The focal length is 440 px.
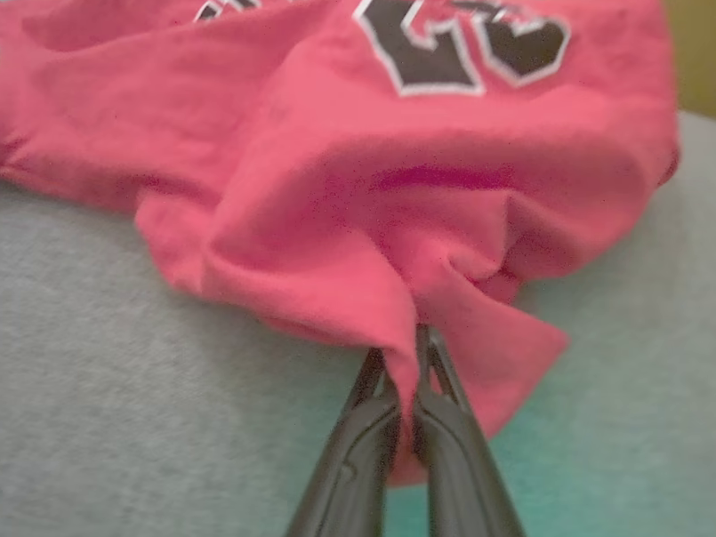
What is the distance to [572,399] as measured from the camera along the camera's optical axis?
0.124 metres

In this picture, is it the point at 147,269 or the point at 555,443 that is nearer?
the point at 555,443

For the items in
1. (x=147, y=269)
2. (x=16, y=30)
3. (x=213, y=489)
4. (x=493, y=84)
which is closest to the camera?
(x=213, y=489)

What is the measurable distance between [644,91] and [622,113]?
2.9cm

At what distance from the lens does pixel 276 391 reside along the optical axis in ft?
0.400

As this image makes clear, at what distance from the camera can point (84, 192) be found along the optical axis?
16.4 centimetres

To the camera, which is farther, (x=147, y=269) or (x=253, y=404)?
(x=147, y=269)

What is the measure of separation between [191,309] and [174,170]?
49 mm

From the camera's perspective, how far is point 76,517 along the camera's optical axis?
0.339ft

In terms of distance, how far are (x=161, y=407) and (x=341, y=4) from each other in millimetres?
157

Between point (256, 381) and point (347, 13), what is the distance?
0.446 ft

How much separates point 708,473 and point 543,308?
68 millimetres

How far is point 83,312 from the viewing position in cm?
13.6

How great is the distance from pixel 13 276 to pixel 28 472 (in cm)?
6.3

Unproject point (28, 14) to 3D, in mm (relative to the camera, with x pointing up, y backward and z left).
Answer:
(116, -218, 150)

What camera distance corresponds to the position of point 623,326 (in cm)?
14.1

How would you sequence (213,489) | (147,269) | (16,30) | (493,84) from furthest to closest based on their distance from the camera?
(16,30)
(493,84)
(147,269)
(213,489)

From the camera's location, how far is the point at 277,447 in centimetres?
11.3

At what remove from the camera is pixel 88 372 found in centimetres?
12.4

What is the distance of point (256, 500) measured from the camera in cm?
10.5

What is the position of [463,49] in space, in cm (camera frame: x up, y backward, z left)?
(8.3, -17.0, -4.0)

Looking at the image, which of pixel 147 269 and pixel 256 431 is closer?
pixel 256 431

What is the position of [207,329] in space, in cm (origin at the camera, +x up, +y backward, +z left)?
(-1.8, -13.3, 4.4)
